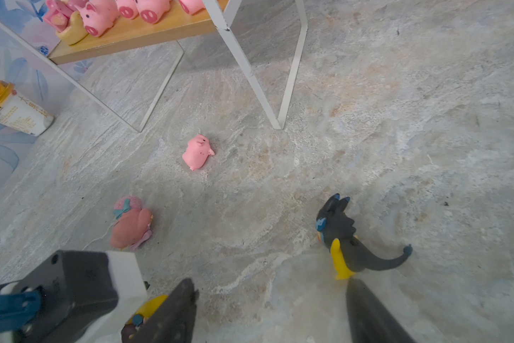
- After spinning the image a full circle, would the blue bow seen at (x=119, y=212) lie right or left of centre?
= left
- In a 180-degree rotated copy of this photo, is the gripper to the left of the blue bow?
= yes
